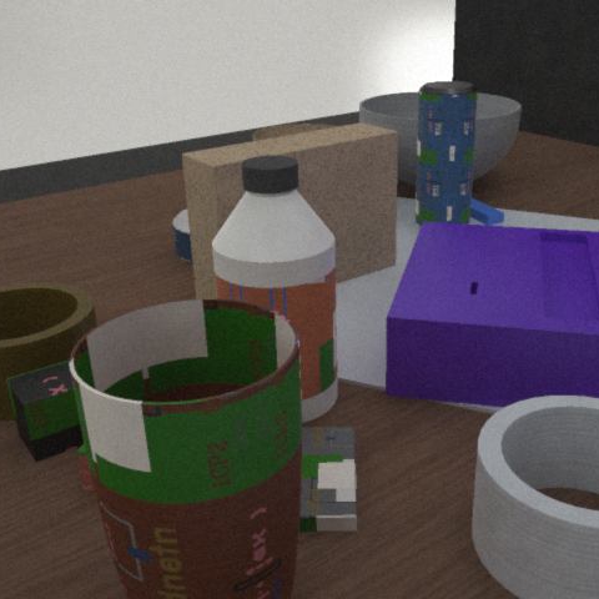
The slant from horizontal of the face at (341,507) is 0 deg.
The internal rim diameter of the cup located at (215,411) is 77 mm.
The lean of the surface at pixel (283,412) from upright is 0 deg.
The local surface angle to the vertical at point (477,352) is 0 deg.
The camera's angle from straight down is 66 deg.
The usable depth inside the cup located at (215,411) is 114 mm.
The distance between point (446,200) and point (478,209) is 63 mm.
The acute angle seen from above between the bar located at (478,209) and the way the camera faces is 21 deg.
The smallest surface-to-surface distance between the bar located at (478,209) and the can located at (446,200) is 11 mm.
